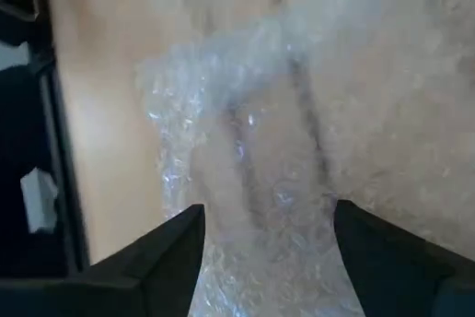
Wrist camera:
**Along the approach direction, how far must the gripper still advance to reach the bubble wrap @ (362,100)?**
0.009 metres more.

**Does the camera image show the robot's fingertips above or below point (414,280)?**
In the camera image, the robot's fingertips are above point (414,280).

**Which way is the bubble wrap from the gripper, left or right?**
Right, judging by the image.

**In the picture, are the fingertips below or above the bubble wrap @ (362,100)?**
In the picture, the fingertips are below the bubble wrap @ (362,100).

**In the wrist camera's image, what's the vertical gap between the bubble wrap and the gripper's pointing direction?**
Go 0.041 metres up.

